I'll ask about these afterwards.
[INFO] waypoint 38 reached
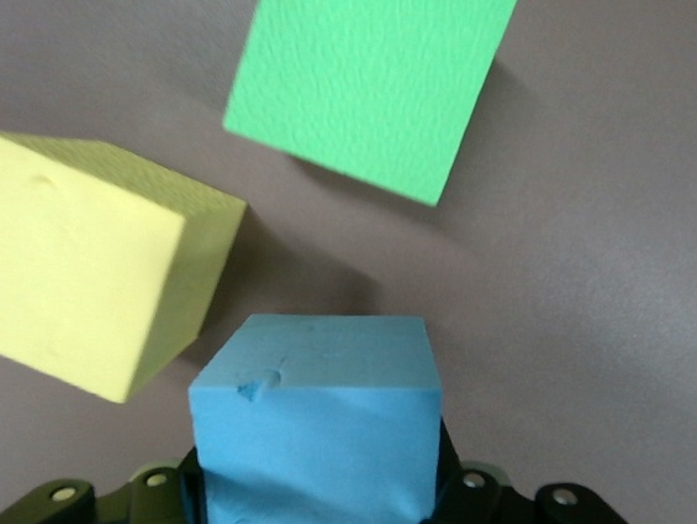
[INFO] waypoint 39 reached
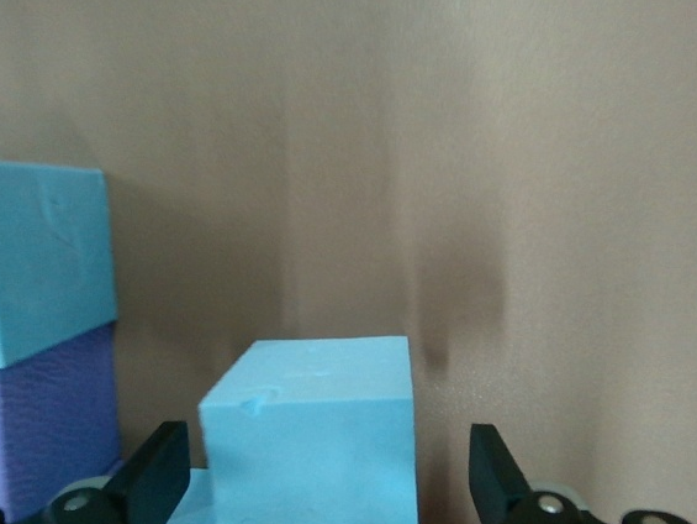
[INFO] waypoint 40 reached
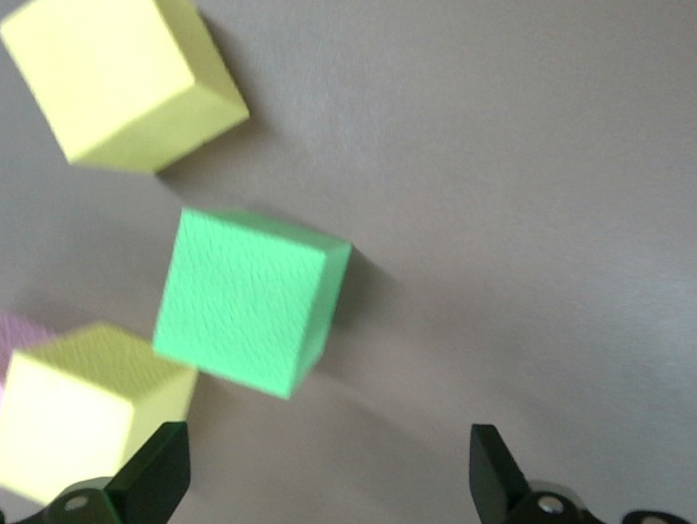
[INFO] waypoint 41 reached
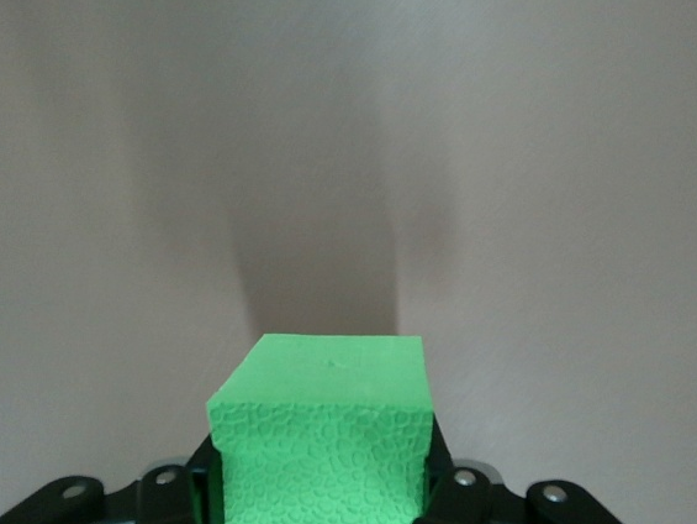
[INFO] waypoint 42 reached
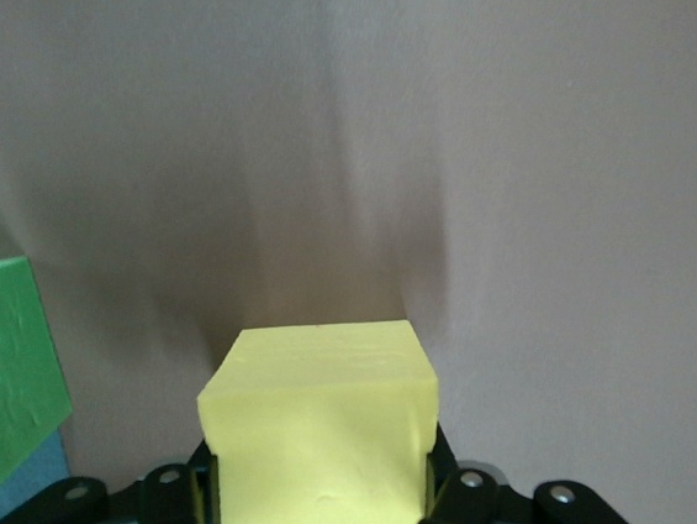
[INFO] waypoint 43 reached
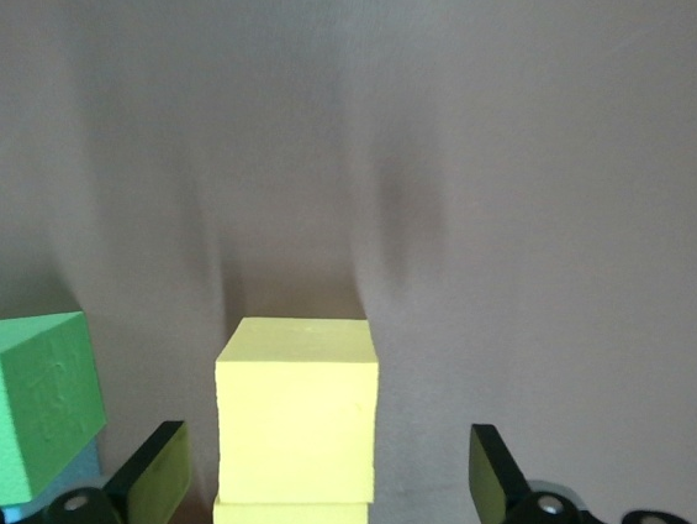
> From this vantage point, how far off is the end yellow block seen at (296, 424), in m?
~0.163 m
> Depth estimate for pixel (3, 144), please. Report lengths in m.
~0.218 m
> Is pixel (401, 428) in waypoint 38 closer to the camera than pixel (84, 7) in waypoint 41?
yes
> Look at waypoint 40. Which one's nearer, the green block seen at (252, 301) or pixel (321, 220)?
the green block seen at (252, 301)
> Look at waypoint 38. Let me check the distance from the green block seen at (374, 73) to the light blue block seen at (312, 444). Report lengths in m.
~0.092 m
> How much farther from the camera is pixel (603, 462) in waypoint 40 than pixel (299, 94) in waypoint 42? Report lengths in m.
0.072 m
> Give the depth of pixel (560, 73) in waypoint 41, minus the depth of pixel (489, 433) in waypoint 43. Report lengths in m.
0.065 m
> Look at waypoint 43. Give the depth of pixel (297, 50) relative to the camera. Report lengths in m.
~0.215 m
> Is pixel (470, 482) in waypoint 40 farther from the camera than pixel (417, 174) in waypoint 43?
no
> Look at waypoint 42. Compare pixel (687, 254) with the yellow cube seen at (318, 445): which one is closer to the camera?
the yellow cube seen at (318, 445)
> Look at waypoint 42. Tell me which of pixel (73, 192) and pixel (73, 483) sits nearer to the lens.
pixel (73, 483)
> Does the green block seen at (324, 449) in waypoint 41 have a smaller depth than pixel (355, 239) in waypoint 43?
yes
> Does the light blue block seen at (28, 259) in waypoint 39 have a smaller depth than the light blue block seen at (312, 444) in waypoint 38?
no
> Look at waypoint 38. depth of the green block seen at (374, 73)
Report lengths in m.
~0.120 m
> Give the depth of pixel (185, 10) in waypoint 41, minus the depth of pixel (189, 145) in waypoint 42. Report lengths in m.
0.057 m
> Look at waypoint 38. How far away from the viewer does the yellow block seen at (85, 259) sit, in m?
~0.137 m
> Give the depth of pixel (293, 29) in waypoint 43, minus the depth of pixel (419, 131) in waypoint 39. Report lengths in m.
0.039 m
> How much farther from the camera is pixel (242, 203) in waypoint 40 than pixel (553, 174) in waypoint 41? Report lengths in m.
0.038 m
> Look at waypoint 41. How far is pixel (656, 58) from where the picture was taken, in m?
~0.200 m
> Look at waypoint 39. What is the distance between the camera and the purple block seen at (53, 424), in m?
~0.160 m
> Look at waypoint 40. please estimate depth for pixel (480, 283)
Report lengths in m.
~0.232 m
